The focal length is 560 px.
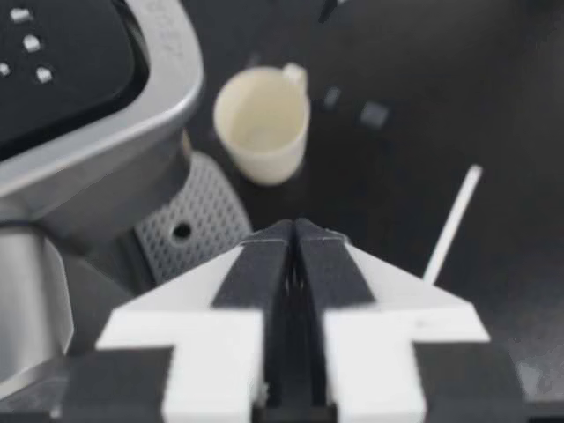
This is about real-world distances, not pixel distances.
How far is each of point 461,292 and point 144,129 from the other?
33.8 centimetres

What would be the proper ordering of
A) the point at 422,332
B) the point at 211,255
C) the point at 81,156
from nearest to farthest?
1. the point at 422,332
2. the point at 81,156
3. the point at 211,255

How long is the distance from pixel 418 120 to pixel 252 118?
6.05 inches

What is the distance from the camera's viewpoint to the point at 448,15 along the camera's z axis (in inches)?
21.57

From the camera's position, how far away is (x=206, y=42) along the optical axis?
0.563 metres

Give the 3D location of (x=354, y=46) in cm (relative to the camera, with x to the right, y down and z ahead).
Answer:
(5.4, -15.8, 54.6)

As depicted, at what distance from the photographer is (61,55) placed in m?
0.230

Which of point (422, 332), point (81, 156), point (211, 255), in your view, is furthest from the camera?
point (211, 255)

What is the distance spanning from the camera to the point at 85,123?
0.743 ft

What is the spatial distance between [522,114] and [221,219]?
294mm

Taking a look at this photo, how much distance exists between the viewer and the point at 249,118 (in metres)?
0.501

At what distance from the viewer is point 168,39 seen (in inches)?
9.72

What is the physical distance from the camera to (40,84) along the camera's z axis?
0.736 feet

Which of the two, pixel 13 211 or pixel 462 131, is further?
pixel 462 131

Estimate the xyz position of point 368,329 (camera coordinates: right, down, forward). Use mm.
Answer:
(8, 14, 64)

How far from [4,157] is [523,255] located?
16.31 inches

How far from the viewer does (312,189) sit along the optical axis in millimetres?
514

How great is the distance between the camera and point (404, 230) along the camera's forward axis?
498mm

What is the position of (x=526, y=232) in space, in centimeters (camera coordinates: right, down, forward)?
(19.9, 2.1, 49.3)

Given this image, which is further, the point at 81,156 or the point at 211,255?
the point at 211,255

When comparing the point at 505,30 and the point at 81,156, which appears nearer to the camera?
the point at 81,156

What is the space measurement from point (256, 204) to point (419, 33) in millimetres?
229

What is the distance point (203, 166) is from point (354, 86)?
0.165 meters
